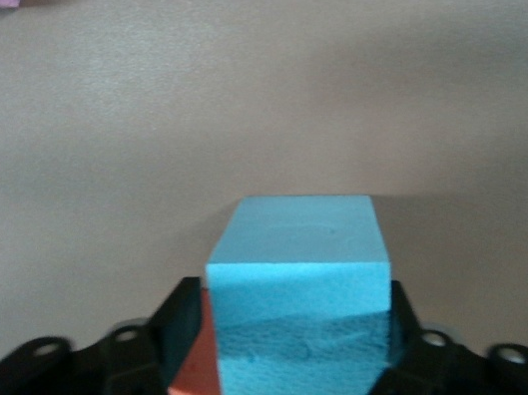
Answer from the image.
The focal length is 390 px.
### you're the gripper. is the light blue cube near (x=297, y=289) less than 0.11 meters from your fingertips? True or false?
True

